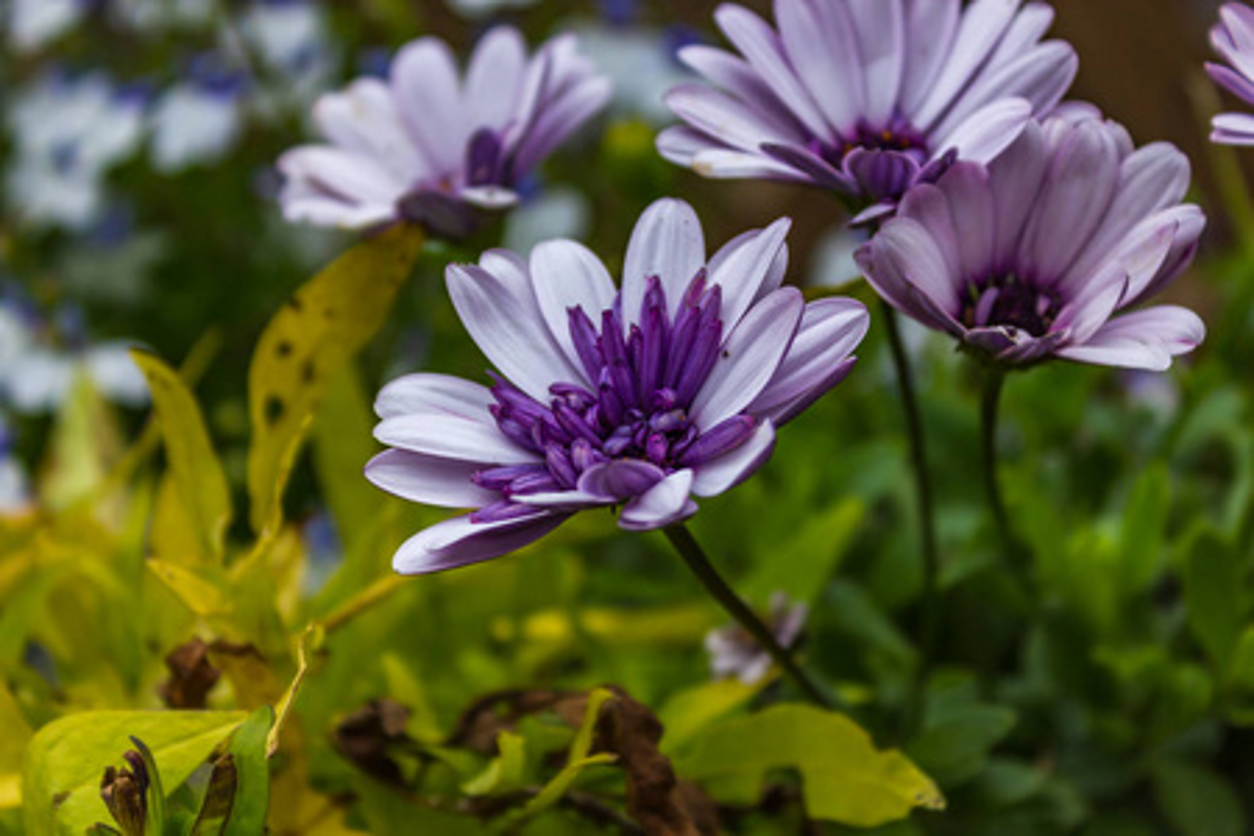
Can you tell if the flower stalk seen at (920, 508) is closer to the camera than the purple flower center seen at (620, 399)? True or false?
False
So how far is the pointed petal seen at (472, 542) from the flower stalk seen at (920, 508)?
91 millimetres
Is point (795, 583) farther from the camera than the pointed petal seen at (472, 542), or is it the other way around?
Point (795, 583)
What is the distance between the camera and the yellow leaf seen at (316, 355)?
321 millimetres
